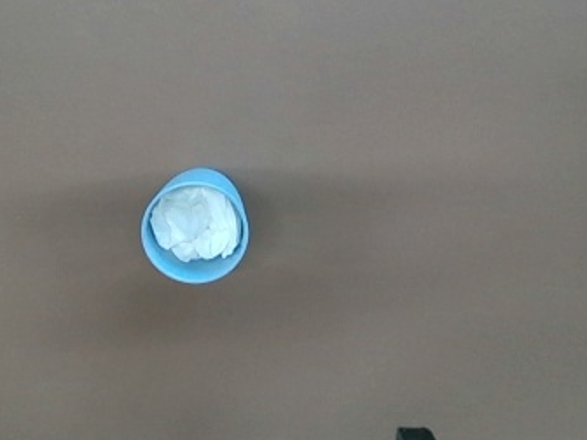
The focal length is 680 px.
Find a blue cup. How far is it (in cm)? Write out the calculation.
Pixel: (203, 271)
Opposite edges: (146, 253), (243, 204)
Apparent size = sqrt((243 - 146)^2 + (253 - 204)^2) = 109 px
Real size: about 8.1 cm
Distance from the camera = focal length * real size / apparent size = 680 * 8.1 / 109 = 50.5 cm
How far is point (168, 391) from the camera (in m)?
0.645
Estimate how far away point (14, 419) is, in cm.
65.3
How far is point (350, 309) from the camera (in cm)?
62.6
